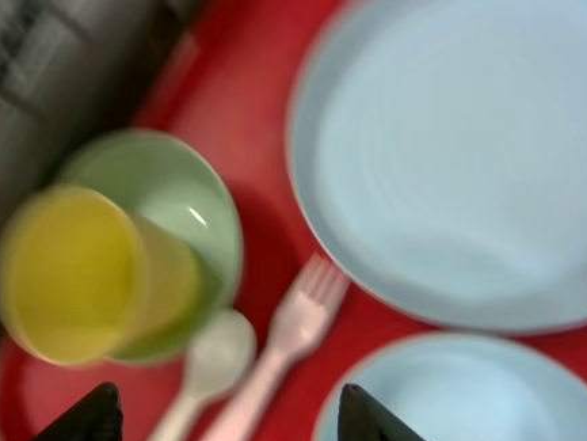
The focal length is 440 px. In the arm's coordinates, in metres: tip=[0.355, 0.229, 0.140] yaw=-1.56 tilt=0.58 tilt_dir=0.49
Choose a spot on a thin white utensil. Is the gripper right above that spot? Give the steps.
Thin white utensil: pixel (312, 300)
Going straight down, the gripper lands at: (308, 329)
Gap right in the picture ≈ 0.002 m
Gap up in the picture ≈ 0.015 m
Picture right, in the arm's axes = (cos(yaw), sin(yaw)) = (cos(-1.56), sin(-1.56)) = (0.011, -1.000)
Picture up, in the arm's axes = (-sin(yaw), cos(yaw)) = (1.000, 0.011)
Move = gap right × picture right + gap up × picture up = 0.002 × (0.011, -1.000) + 0.015 × (1.000, 0.011) = (0.015, -0.002) m
Goal = tip + move = (0.355, 0.229) + (0.015, -0.002) = (0.370, 0.227) m
Distance to move = √(0.015² + (-0.002)²) = 0.015 m
Lined up (within 0.02 m)? 0.015 < 0.02, so yes
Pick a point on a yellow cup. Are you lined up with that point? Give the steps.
Yellow cup: pixel (95, 273)
Going straight down, the gripper lands at: (308, 329)
Gap right in the picture ≈ -0.107 m
Gap up in the picture ≈ 0.028 m
Picture right, in the arm's axes = (cos(yaw), sin(yaw)) = (cos(-1.56), sin(-1.56)) = (0.011, -1.000)
Picture up, in the arm's axes = (-sin(yaw), cos(yaw)) = (1.000, 0.011)
Move = gap right × picture right + gap up × picture up = -0.107 × (0.011, -1.000) + 0.028 × (1.000, 0.011) = (0.027, 0.107) m
Goal = tip + move = (0.355, 0.229) + (0.027, 0.107) = (0.382, 0.336) m
Distance to move = √(0.027² + 0.107²) = 0.110 m
Lined up (within 0.02 m)? 0.110 ≥ 0.02, so no
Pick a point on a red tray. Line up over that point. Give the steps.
Red tray: pixel (216, 103)
Going straight down, the gripper lands at: (308, 329)
Gap right in the picture ≈ -0.057 m
Gap up in the picture ≈ 0.133 m
Picture right, in the arm's axes = (cos(yaw), sin(yaw)) = (cos(-1.56), sin(-1.56)) = (0.011, -1.000)
Picture up, in the arm's axes = (-sin(yaw), cos(yaw)) = (1.000, 0.011)
Move = gap right × picture right + gap up × picture up = -0.057 × (0.011, -1.000) + 0.133 × (1.000, 0.011) = (0.132, 0.058) m
Goal = tip + move = (0.355, 0.229) + (0.132, 0.058) = (0.487, 0.287) m
Distance to move = √(0.132² + 0.058²) = 0.144 m
Already lined up (within 0.02 m)? 0.144 ≥ 0.02, so no
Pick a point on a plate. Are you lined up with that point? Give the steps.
Plate: pixel (479, 124)
Going straight down, the gripper lands at: (308, 329)
Gap right in the picture ≈ 0.085 m
Gap up in the picture ≈ 0.104 m
Picture right, in the arm's axes = (cos(yaw), sin(yaw)) = (cos(-1.56), sin(-1.56)) = (0.011, -1.000)
Picture up, in the arm's axes = (-sin(yaw), cos(yaw)) = (1.000, 0.011)
Move = gap right × picture right + gap up × picture up = 0.085 × (0.011, -1.000) + 0.104 × (1.000, 0.011) = (0.105, -0.084) m
Goal = tip + move = (0.355, 0.229) + (0.105, -0.084) = (0.460, 0.145) m
Distance to move = √(0.105² + (-0.084)²) = 0.134 m
Lined up (within 0.02 m)? 0.134 ≥ 0.02, so no
